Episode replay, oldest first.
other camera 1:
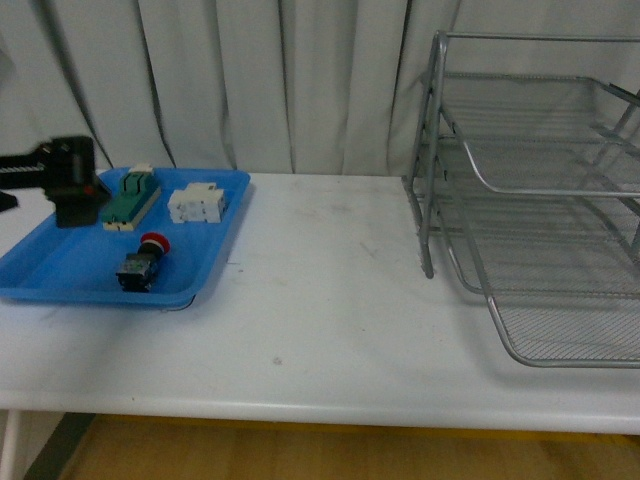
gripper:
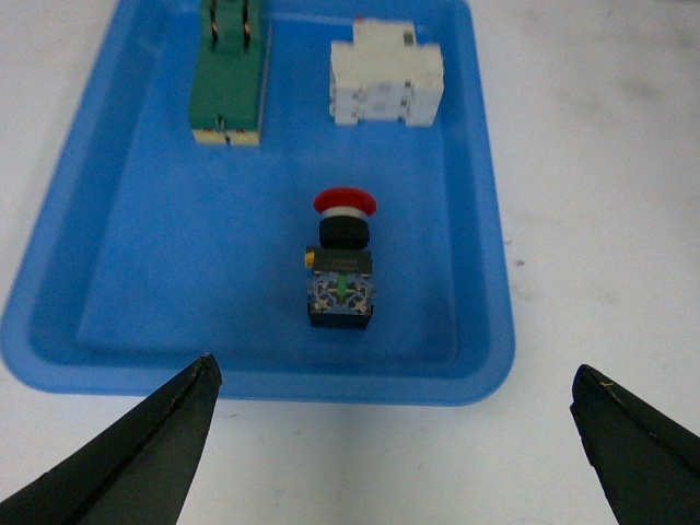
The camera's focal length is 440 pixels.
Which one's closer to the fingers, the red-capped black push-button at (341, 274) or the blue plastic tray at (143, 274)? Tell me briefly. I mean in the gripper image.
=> Nearer: the red-capped black push-button
